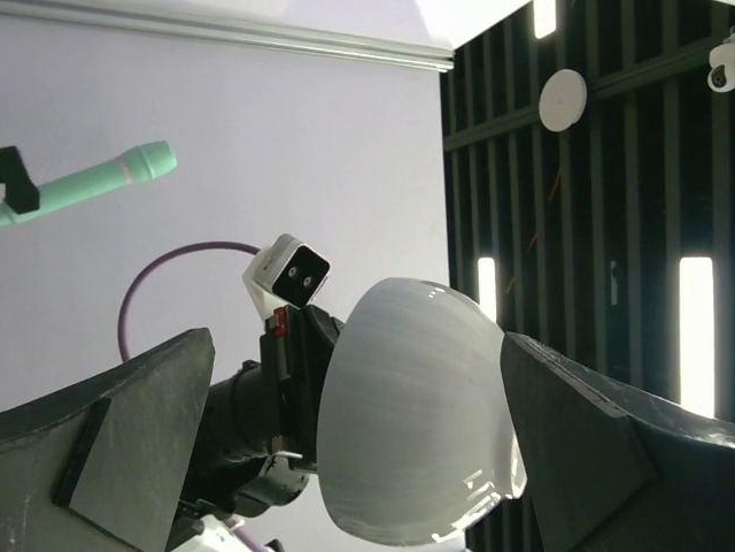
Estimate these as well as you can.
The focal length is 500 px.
the point at 401,40 camera depth	34.9 inches
the point at 294,183 distance from the point at 9,253	16.7 inches
lens-to-point at 333,434 distance	7.1 inches
camera depth of the point at 261,146	32.1 inches
direct distance the point at 333,434–the point at 281,31	30.8 inches
how much farther the point at 523,177 is than the point at 9,253	59.1 inches
the point at 294,183 z-depth	33.2 inches
camera range to the point at 281,31	31.6 inches
